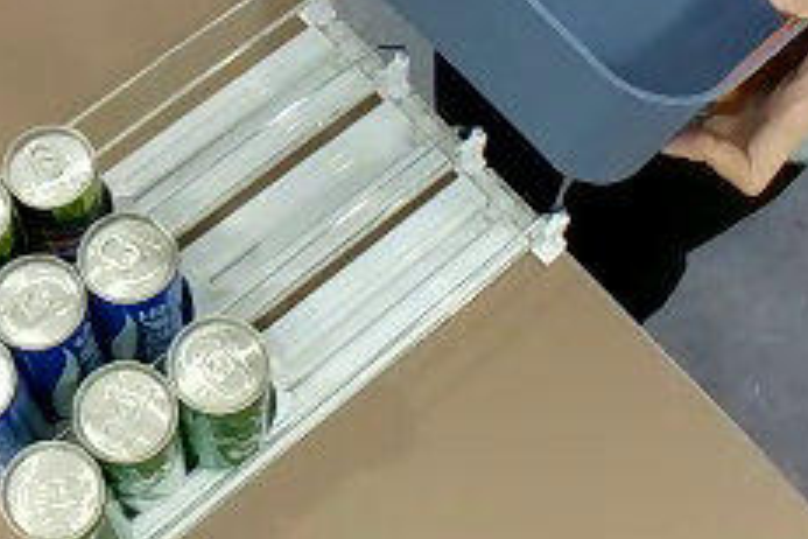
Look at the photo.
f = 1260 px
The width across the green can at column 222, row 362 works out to four centimetres.
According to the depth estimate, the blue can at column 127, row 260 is sixty-four centimetres from the camera.
